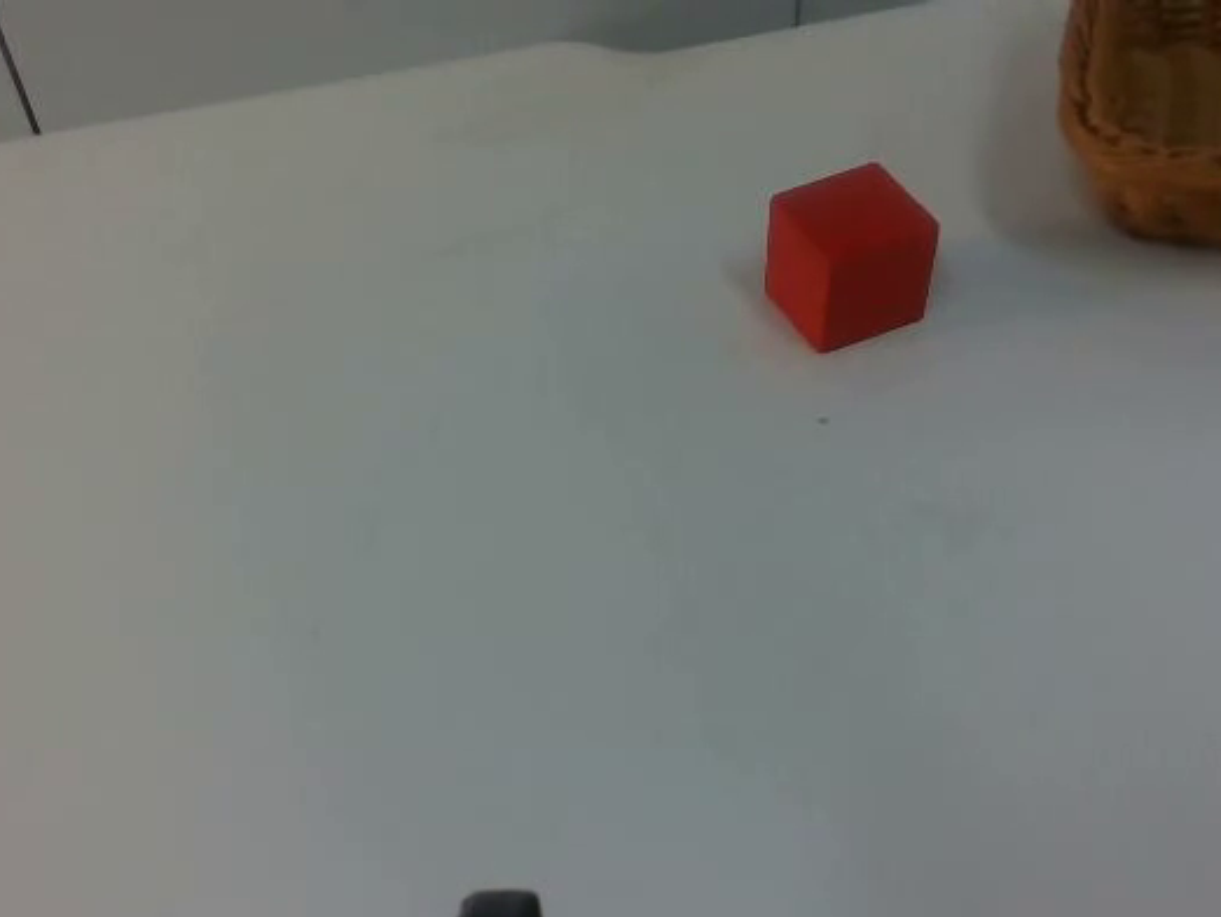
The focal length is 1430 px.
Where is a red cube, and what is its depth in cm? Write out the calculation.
Location: (852, 244)
Edge pixels: (764, 285), (937, 227)
Size in the image = √((937 - 764)² + (285 - 227)²) = 182 px
Actual size ≈ 7.4 cm
Distance from the camera = focal length × actual size / size in the image = 1430 × 7.4 / 182 = 58.1 cm
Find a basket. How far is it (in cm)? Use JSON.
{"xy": [1189, 94], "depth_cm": 66.1}
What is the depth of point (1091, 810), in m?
0.439
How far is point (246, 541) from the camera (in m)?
0.526
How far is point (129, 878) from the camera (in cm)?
43.6
